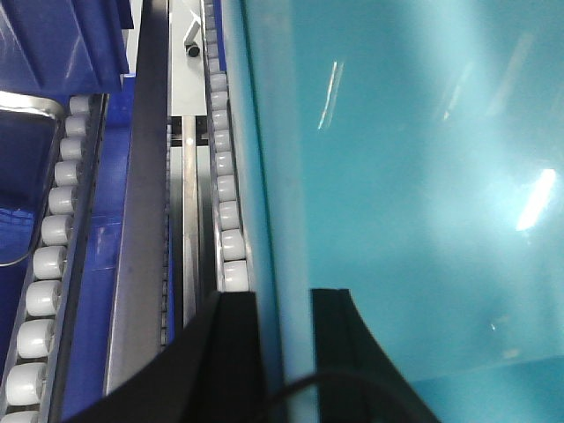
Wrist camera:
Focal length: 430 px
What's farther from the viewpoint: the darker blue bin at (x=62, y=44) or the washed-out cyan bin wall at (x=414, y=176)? The darker blue bin
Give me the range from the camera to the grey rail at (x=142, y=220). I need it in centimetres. 39.4 cm
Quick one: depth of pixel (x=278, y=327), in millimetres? 85 mm
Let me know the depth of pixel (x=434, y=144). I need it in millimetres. 214 mm
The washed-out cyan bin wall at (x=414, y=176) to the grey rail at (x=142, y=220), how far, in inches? 10.3 in
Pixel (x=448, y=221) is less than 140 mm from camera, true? No
